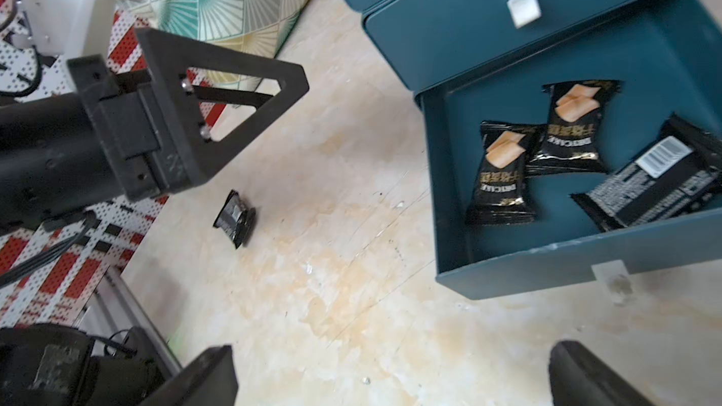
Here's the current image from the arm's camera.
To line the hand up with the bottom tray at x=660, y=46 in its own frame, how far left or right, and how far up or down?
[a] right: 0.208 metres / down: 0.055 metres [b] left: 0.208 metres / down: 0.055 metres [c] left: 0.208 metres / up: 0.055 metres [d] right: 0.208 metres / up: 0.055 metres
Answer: d
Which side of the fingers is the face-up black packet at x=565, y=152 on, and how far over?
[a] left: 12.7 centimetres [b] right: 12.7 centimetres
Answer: b
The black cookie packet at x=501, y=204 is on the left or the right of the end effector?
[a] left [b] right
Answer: b
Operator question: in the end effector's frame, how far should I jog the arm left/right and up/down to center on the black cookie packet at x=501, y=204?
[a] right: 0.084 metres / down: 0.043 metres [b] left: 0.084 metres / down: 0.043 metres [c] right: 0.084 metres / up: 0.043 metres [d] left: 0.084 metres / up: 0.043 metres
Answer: a
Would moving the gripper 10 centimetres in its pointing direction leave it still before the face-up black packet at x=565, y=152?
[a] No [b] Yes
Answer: b
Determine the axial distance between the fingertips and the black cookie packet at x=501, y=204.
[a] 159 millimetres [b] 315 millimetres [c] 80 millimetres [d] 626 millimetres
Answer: a
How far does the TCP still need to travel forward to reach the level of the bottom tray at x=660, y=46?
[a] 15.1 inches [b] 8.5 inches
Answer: b
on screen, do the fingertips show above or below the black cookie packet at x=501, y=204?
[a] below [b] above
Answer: a
